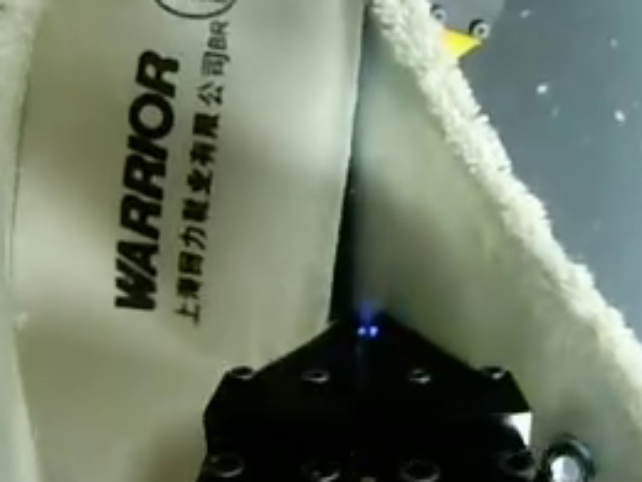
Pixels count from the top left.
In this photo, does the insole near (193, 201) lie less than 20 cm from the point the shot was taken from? yes
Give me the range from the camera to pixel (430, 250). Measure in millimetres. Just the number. 99
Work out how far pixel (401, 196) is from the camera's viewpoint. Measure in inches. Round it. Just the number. 4
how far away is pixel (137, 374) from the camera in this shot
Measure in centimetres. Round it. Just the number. 10
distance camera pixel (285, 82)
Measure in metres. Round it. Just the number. 0.10
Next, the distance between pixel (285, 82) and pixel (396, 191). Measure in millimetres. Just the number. 31
